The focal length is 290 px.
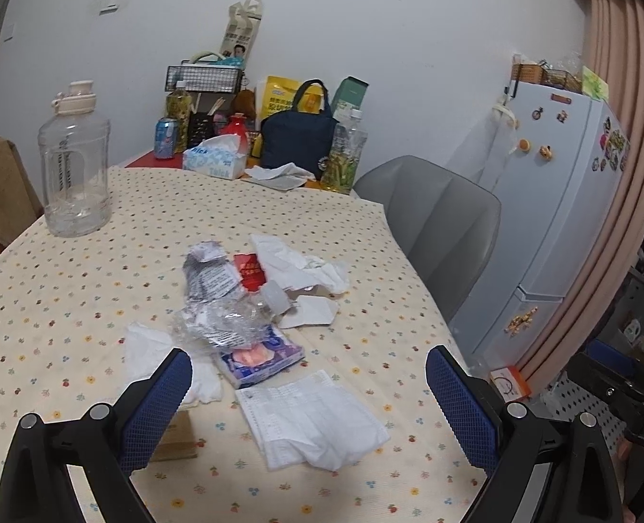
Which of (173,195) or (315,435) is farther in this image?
(173,195)

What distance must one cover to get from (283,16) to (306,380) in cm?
117.1

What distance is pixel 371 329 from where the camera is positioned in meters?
0.341

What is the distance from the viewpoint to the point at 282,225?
0.521m

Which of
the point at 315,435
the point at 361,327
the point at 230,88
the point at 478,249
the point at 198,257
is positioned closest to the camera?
the point at 315,435

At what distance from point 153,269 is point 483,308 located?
129.5 cm

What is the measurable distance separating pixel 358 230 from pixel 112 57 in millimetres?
1188

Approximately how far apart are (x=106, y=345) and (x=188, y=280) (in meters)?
0.111

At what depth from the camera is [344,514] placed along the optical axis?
0.153 meters

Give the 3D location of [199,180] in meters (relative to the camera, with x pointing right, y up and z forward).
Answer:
(-0.277, 0.187, 0.610)

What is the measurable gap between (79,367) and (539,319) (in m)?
1.594

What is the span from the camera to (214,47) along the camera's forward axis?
0.825 m

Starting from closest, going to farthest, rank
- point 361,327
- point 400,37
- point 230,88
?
point 361,327 < point 230,88 < point 400,37

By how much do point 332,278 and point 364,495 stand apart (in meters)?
0.265

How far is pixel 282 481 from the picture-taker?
0.167 m

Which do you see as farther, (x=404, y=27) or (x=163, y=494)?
(x=404, y=27)

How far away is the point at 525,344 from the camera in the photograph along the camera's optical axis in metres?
1.219

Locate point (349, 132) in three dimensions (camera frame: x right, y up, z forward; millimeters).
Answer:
(74, 329, 700)

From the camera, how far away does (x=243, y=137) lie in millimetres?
740

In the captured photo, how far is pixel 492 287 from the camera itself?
3.775 ft

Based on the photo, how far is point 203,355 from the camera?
9.04 inches

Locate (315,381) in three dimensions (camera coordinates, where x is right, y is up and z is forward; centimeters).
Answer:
(-0.6, -11.1, 25.7)

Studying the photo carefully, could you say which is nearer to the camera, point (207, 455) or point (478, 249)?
point (207, 455)
